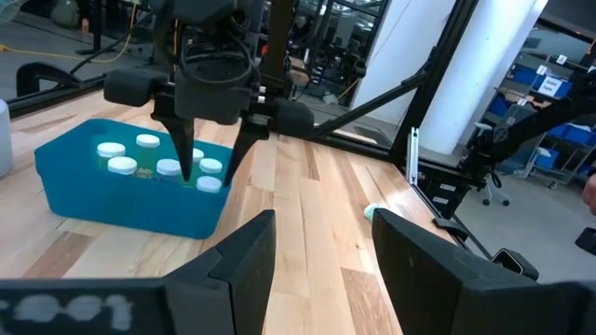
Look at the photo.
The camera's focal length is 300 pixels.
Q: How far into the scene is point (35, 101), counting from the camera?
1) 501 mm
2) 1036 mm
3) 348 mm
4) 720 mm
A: 1
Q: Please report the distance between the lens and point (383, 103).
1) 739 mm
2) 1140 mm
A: 1
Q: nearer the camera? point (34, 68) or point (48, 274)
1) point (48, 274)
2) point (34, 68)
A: 1
